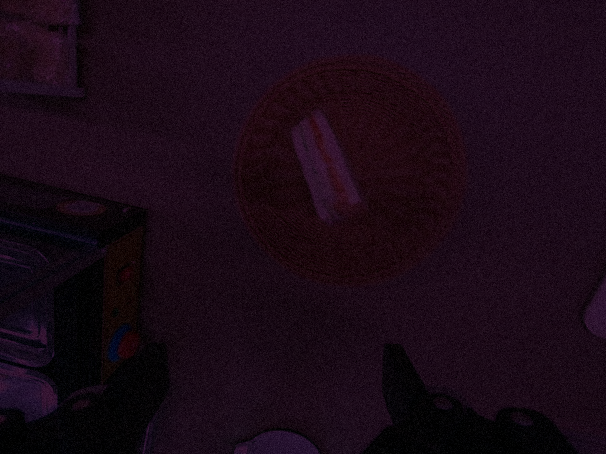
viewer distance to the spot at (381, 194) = 51cm.
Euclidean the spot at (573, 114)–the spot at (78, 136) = 68cm.
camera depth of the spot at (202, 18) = 48cm.
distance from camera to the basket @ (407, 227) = 51cm.
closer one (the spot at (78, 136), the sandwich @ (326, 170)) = The sandwich @ (326, 170).
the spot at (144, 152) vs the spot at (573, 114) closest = The spot at (573, 114).
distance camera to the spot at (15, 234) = 46cm.
